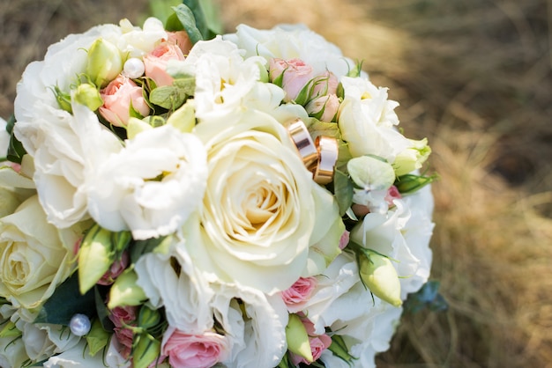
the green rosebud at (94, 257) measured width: 1.3 centimeters
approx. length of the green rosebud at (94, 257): 2.6 centimeters
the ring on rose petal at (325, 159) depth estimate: 35.8 centimeters
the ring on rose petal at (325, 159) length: 1.9 centimeters
